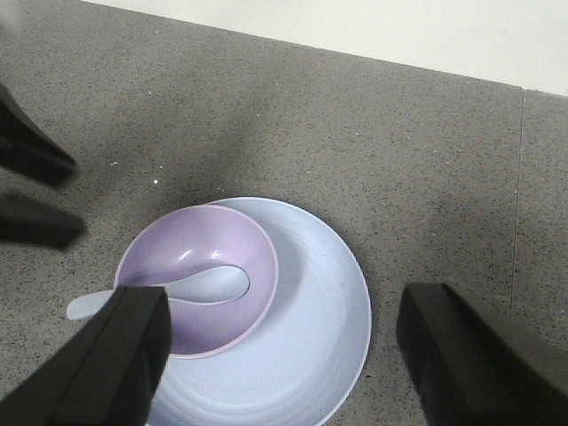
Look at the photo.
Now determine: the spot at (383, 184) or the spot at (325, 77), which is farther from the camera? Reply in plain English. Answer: Of the spot at (383, 184) and the spot at (325, 77), the one with the larger depth is the spot at (325, 77).
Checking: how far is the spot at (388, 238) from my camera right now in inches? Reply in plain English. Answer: From where the picture was taken, the spot at (388, 238) is about 17.3 inches away.
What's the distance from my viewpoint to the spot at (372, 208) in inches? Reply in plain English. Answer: In camera coordinates, the spot at (372, 208) has a depth of 18.2 inches.
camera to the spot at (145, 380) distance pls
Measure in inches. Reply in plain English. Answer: From where the picture was taken, the spot at (145, 380) is about 3.6 inches away.
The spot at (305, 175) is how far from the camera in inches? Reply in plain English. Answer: The estimated depth of the spot at (305, 175) from the camera is 19.2 inches.
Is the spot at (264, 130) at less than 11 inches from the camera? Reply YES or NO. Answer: NO.
